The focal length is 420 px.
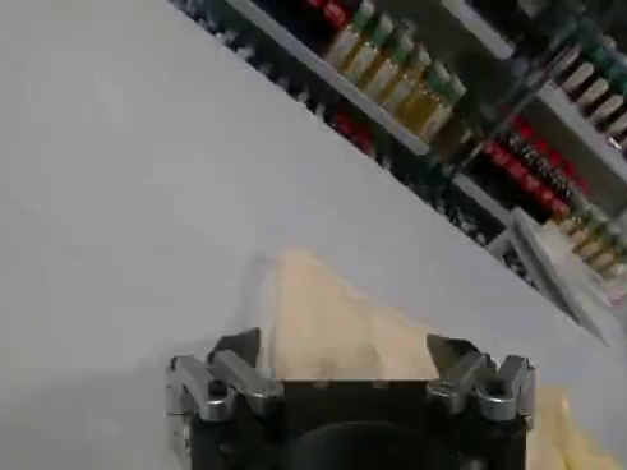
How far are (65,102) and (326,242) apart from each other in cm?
19.2

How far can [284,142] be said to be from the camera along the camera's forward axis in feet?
1.307

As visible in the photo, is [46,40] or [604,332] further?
[604,332]

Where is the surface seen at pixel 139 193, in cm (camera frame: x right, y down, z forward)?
(-9.6, -2.3, 23.3)

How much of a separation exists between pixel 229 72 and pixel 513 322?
0.418m

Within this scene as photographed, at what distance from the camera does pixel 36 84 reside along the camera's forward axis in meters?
0.239

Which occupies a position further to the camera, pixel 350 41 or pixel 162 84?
pixel 350 41

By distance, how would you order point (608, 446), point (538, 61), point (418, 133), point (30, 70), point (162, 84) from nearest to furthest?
1. point (30, 70)
2. point (162, 84)
3. point (608, 446)
4. point (538, 61)
5. point (418, 133)

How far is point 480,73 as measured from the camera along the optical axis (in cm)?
124.8

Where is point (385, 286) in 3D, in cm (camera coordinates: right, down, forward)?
(5.8, 4.2, 34.3)

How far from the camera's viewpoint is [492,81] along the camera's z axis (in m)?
1.176

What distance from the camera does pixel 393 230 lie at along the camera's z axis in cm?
43.2

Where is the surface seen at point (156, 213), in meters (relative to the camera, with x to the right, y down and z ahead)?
(-0.086, -0.011, 0.232)

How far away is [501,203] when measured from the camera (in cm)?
139.2

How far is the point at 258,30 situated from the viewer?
1209mm

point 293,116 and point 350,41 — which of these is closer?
point 293,116

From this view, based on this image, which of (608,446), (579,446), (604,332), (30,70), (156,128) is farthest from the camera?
(604,332)

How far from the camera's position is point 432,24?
1.443 meters

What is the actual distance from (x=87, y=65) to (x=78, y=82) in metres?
0.024

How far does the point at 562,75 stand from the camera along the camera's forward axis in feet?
4.079

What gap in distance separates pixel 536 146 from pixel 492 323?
1.116 metres

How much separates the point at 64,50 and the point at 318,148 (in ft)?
0.791

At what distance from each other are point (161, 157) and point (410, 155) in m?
1.184
